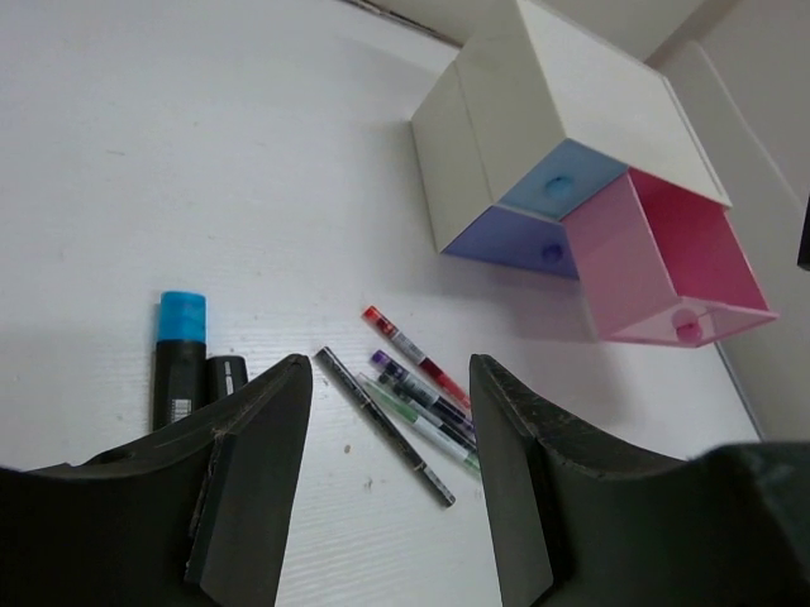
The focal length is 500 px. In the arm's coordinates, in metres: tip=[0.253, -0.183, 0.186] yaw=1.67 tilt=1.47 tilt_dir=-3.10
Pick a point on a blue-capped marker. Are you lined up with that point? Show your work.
Blue-capped marker: at (179, 395)
Going straight down, the gripper lands at: (238, 485)
Error right in the picture ≈ -0.043 m
Error up in the picture ≈ 0.040 m
Picture right, in the arm's axes = (cos(yaw), sin(yaw)) = (cos(1.67), sin(1.67)) = (-0.099, 0.995)
Picture up, in the arm's axes = (-sin(yaw), cos(yaw)) = (-0.995, -0.099)
Move = error right × picture right + error up × picture up = -0.043 × (-0.099, 0.995) + 0.040 × (-0.995, -0.099) = (-0.036, -0.047) m
New position = tip + move = (0.253, -0.183) + (-0.036, -0.047) = (0.217, -0.230) m
Length of the move = √((-0.036)² + (-0.047)²) = 0.059 m
Lined up (within 0.02 m)? 0.059 ≥ 0.02, so no
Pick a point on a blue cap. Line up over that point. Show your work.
Blue cap: at (181, 321)
Going straight down, the gripper lands at: (238, 485)
Error right in the picture ≈ -0.052 m
Error up in the picture ≈ 0.085 m
Picture right, in the arm's axes = (cos(yaw), sin(yaw)) = (cos(1.67), sin(1.67)) = (-0.099, 0.995)
Picture up, in the arm's axes = (-sin(yaw), cos(yaw)) = (-0.995, -0.099)
Move = error right × picture right + error up × picture up = -0.052 × (-0.099, 0.995) + 0.085 × (-0.995, -0.099) = (-0.079, -0.060) m
New position = tip + move = (0.253, -0.183) + (-0.079, -0.060) = (0.174, -0.243) m
Length of the move = √((-0.079)² + (-0.060)²) = 0.099 m
Lined up already (within 0.02 m)? 0.099 ≥ 0.02, so no
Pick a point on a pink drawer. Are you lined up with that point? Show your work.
Pink drawer: at (667, 278)
Going straight down, the gripper lands at: (238, 485)
Error right in the picture ≈ 0.234 m
Error up in the picture ≈ 0.134 m
Picture right, in the arm's axes = (cos(yaw), sin(yaw)) = (cos(1.67), sin(1.67)) = (-0.099, 0.995)
Picture up, in the arm's axes = (-sin(yaw), cos(yaw)) = (-0.995, -0.099)
Move = error right × picture right + error up × picture up = 0.234 × (-0.099, 0.995) + 0.134 × (-0.995, -0.099) = (-0.156, 0.220) m
New position = tip + move = (0.253, -0.183) + (-0.156, 0.220) = (0.097, 0.037) m
Length of the move = √((-0.156)² + 0.220²) = 0.270 m
Lined up (within 0.02 m)? 0.270 ≥ 0.02, so no
